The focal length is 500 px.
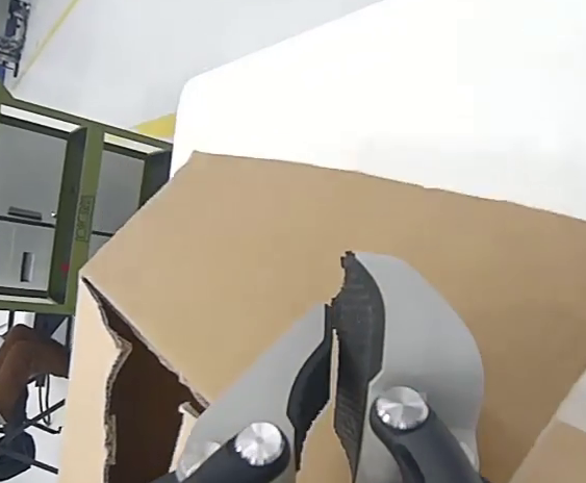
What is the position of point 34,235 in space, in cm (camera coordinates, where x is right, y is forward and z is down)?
(-99.1, 193.4, -1.6)

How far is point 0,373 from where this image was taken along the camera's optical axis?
8.773ft

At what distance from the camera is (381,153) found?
13.68 inches

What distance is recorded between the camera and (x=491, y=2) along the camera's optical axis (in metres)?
0.286

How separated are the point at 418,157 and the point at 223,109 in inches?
11.39

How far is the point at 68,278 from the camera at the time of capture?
5.446 feet

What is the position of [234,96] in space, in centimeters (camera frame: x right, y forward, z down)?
(-6.4, 53.2, -14.7)

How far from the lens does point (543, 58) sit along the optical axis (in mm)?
256

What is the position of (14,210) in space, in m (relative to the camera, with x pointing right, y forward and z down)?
(-1.032, 1.875, -0.107)

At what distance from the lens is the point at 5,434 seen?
8.844 ft

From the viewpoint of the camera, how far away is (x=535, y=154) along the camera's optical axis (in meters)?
0.253

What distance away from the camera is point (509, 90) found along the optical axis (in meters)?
0.271

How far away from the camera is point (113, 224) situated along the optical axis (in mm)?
2001
